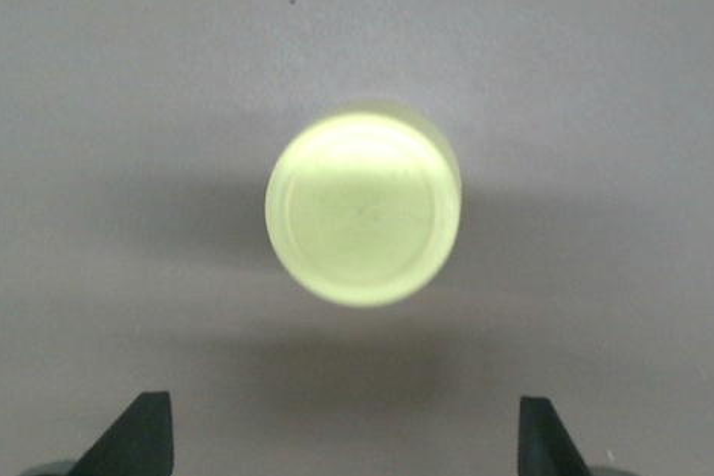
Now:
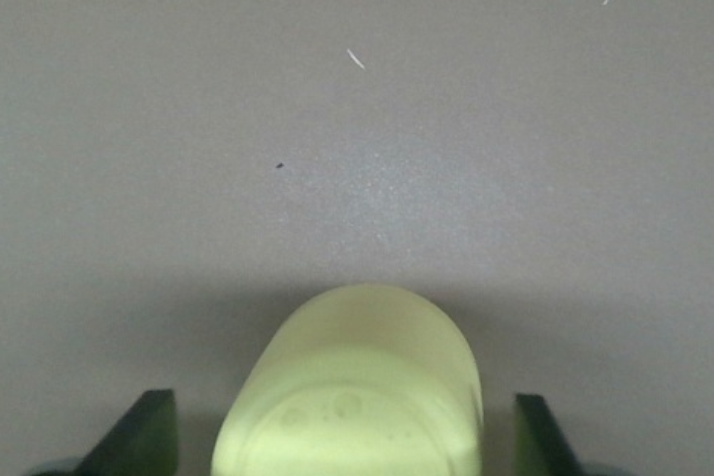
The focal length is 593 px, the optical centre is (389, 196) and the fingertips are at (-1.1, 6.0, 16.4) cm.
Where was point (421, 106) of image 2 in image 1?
out of view
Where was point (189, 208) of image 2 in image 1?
[217, 39]
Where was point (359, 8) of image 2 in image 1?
out of view
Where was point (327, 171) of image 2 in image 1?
[333, 5]
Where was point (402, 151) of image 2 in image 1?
out of view
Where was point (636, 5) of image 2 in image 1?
out of view
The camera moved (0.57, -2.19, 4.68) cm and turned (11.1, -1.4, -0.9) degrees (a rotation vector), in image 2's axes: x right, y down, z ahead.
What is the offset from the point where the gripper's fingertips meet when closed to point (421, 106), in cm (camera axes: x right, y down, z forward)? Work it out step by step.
In image 1: out of view, so can't triangulate
Estimated depth ≈ 21.1 cm
Right of the camera = (x − centre x) × depth / focal length = (421 − 389) × 21.1 / 593 = 1.1 cm
Down from the camera = (y − centre y) × depth / focal length = (106 − 196) × 21.1 / 593 = -3.2 cm
From the fingertips = (right, down, depth) − fingertips = (1.1, -3.2, 21.1) − (-1.1, 6.0, 16.4) = (2.2, -9.2, 4.7) cm
Between the fingers? no
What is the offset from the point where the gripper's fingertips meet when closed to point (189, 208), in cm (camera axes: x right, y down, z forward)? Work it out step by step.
In image 1: (217, 39)
Lens distortion: small
Without the rotation = (217, 39) rotated by (-11.1, 1.4, 0.9) degrees = (239, 156)
Parallax in y = 156 − 208 = -52 px
Pixels from centre = 156 − 196 = -40 px
Depth = (focal length × move down − pixels from centre × move ahead) / parallax = (593 × (-2.19) − (-40) × 4.68) / (-52) = (-1298.67 − (-187.2)) / (-52) = -1111.47 / (-52) = 21.4 cm
Right of the camera = (x − centre x) × depth / focal length = (189 − 389) × 21.4 / 593 = -7.2 cm
Down from the camera = (y − centre y) × depth / focal length = (208 − 196) × 21.4 / 593 = 0.4 cm
From the fingertips = (right, down, depth) − fingertips = (-7.2, 0.4, 21.4) − (-1.1, 6.0, 16.4) = (-6.1, -5.6, 5.0) cm
Between the fingers? no
